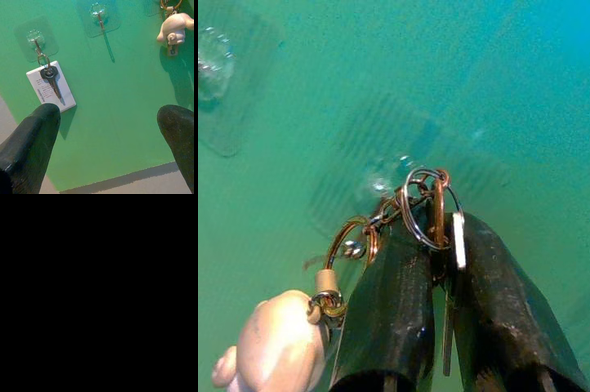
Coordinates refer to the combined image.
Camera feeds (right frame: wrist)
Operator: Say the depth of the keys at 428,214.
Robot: 3.9 in
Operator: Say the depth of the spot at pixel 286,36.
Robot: 4.9 in
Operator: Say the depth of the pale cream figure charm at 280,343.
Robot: 4.0 in
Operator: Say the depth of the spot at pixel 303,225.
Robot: 5.4 in
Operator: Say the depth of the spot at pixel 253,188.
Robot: 5.6 in
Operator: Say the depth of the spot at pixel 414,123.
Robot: 4.5 in
